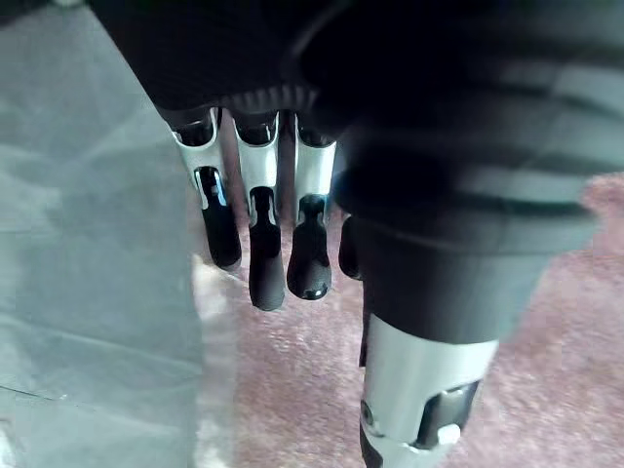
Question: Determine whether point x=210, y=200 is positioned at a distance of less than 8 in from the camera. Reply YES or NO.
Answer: YES

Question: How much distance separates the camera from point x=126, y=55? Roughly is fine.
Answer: about 3 in

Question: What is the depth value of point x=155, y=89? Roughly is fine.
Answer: about 3 in

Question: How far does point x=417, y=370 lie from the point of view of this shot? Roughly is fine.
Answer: about 3 in

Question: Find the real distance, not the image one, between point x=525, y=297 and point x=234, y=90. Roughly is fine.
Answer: about 3 in

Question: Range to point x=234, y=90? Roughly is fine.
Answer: about 3 in

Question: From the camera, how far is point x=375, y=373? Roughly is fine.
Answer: about 3 in

